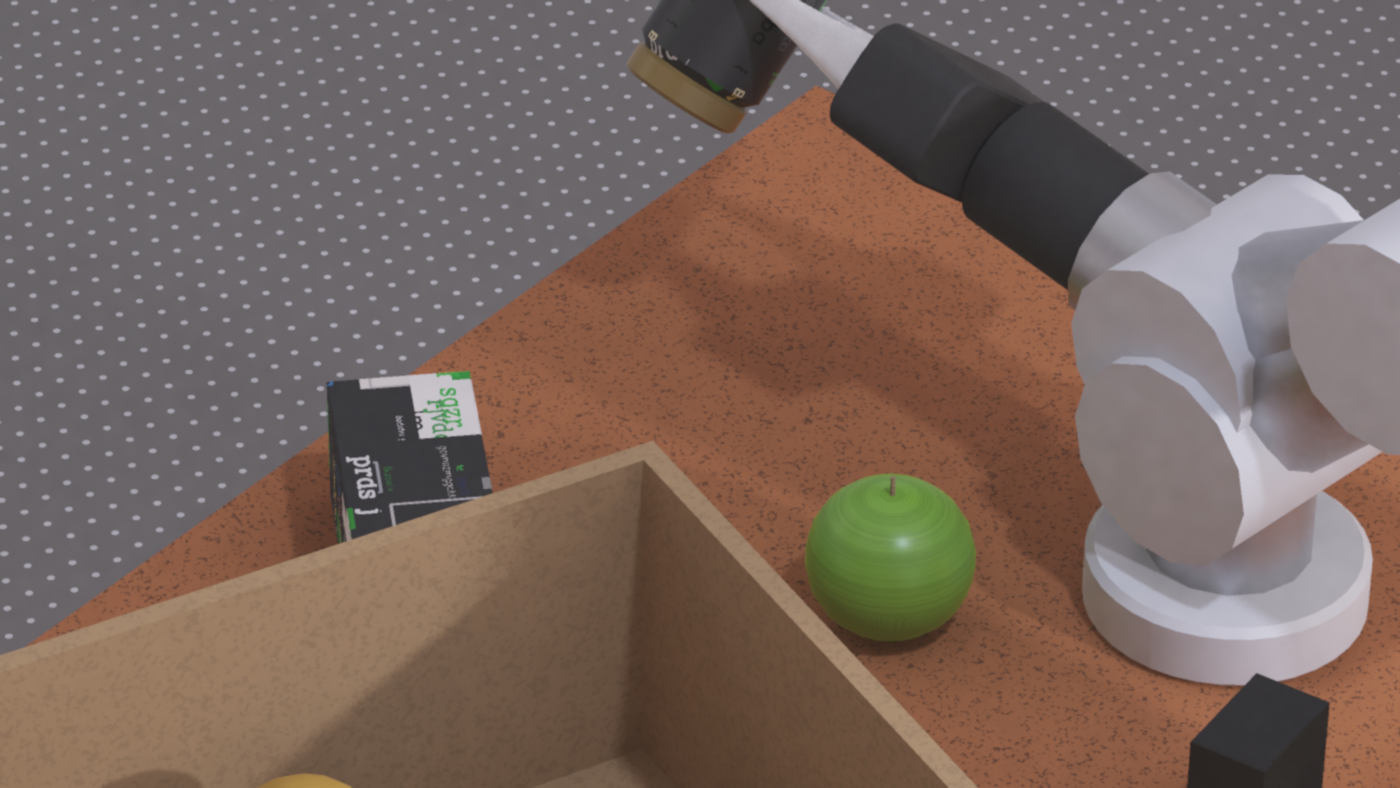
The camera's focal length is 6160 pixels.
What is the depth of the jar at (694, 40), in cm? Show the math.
Actual size: about 6.8 cm
Edge pixels: (652, 12), (767, 90)
Size in pixels = sqrt((767 - 652)^2 + (90 - 12)^2) = 139 px
Depth = focal length * actual size / size in pixels = 6160 * 6.8 / 139 = 301.4 cm
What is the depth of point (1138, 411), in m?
2.853
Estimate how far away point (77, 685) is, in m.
2.660
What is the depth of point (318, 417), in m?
4.250
